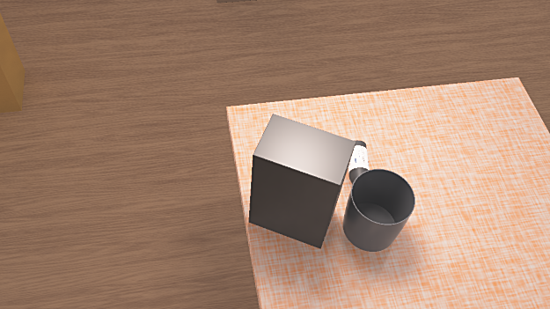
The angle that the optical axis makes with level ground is 56 deg.
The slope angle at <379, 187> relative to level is 88 deg.
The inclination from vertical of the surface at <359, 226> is 2 deg.
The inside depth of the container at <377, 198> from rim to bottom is 12 centimeters.
